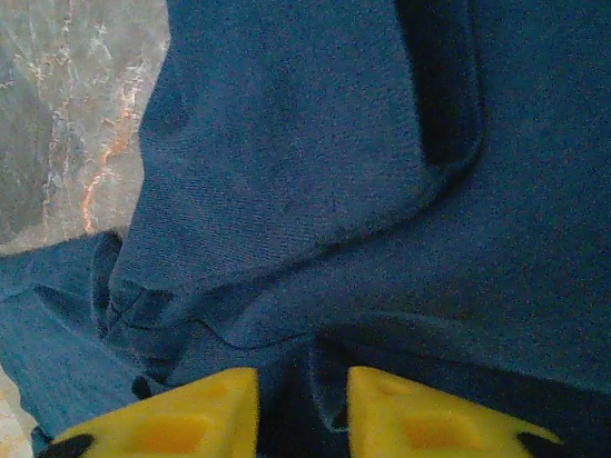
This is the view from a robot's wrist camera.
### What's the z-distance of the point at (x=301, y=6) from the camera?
~7.5 cm

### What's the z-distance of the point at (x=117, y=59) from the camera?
~13.1 cm

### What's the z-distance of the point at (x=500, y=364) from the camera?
~8.4 cm

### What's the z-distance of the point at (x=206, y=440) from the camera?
~6.3 cm

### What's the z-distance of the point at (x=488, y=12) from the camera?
~6.7 cm

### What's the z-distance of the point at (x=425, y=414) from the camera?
~7.1 cm

